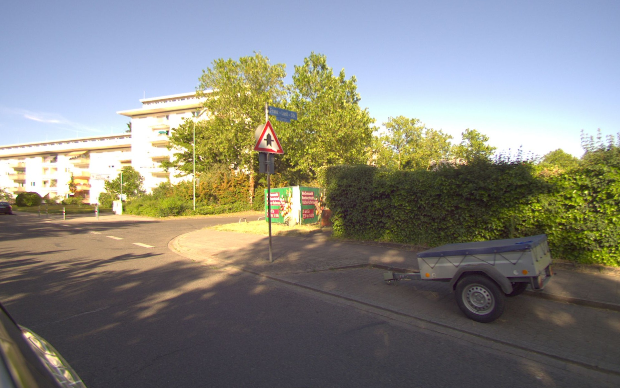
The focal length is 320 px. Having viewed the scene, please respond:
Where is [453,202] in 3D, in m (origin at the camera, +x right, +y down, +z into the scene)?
(3.67, 0.22, 7.94)

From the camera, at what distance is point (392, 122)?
165ft

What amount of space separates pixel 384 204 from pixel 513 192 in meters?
3.26

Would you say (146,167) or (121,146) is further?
(121,146)

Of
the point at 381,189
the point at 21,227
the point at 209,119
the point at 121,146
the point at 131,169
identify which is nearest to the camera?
the point at 381,189

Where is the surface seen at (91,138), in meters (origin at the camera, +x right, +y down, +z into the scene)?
(-46.80, -11.51, 70.41)

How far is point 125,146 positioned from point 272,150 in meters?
39.2

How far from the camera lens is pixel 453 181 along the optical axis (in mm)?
7860

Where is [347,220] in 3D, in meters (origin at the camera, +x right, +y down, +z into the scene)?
(1.34, 0.87, 10.26)

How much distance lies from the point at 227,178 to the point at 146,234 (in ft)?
66.3

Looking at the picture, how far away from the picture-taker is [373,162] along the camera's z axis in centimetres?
1000

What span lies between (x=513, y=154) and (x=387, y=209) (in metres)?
3.26

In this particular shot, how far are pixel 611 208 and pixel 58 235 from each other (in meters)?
14.6

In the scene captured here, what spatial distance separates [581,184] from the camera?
20.2 ft

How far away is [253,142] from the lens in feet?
97.8

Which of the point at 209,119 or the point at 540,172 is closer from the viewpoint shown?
the point at 540,172

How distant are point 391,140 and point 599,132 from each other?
47.0 m

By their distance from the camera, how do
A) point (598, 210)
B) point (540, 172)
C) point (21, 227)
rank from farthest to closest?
point (21, 227) → point (540, 172) → point (598, 210)

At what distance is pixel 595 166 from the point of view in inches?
237

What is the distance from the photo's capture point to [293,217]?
14.2m

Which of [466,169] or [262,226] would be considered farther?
[262,226]

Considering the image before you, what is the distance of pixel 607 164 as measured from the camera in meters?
5.92

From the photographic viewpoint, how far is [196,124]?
32140 mm
